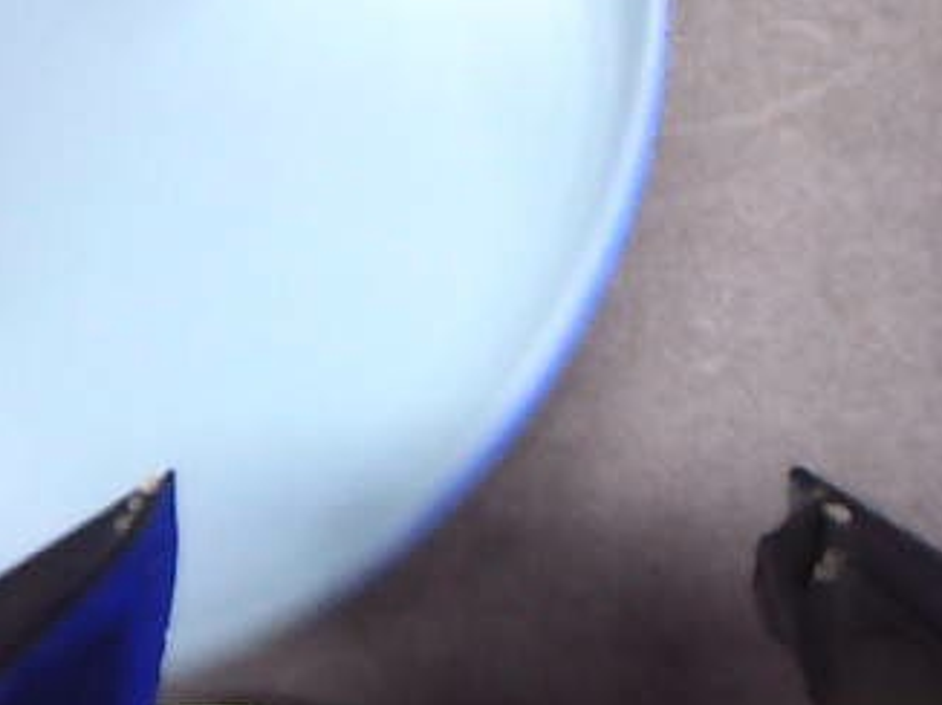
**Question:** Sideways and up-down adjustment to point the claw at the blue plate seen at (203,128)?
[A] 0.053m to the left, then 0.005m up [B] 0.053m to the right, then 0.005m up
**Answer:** A

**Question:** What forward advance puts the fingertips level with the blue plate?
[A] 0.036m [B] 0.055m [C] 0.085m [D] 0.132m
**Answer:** D

